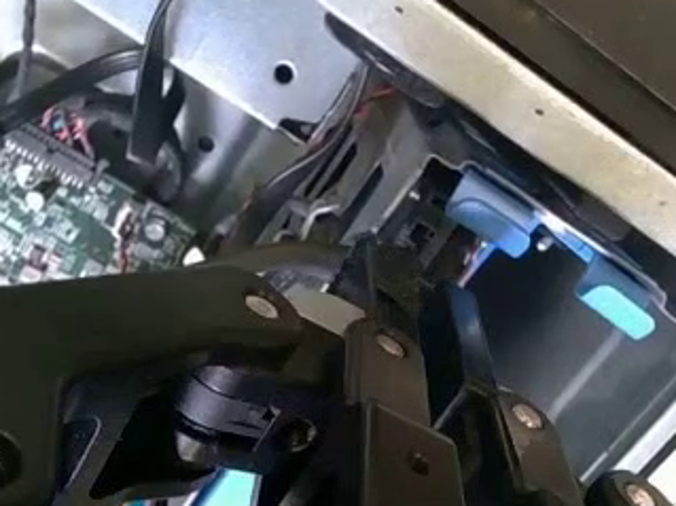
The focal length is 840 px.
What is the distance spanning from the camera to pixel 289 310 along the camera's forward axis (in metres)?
0.11

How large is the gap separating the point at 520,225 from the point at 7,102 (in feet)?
0.60

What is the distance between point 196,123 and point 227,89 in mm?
97

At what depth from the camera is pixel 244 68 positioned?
0.21m

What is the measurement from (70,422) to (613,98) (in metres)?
0.10

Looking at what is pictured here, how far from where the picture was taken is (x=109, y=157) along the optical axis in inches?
11.61

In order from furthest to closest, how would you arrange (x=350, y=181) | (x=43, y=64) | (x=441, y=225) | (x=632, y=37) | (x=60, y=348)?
1. (x=43, y=64)
2. (x=350, y=181)
3. (x=441, y=225)
4. (x=632, y=37)
5. (x=60, y=348)

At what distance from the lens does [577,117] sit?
0.14 metres

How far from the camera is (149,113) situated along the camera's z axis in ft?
0.70

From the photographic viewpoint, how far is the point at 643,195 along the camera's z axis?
0.479 feet

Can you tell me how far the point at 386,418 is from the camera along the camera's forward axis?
9.5 cm

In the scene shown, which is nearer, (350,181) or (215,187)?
(350,181)

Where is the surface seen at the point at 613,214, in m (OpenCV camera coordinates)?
(0.051, -0.007, 0.154)

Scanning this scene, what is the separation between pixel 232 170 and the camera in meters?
0.31

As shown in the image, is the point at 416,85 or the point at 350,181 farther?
the point at 350,181

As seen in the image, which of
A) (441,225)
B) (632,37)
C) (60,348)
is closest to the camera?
(60,348)

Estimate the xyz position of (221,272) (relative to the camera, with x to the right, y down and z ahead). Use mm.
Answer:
(-16, 3, 113)

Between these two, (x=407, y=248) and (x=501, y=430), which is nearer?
(x=501, y=430)

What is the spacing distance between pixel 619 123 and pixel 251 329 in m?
0.08

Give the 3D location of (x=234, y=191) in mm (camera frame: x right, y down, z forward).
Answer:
(-38, -22, 312)

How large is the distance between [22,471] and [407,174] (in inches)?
4.24

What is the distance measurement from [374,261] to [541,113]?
3.7cm

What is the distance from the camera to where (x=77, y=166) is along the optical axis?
292 millimetres
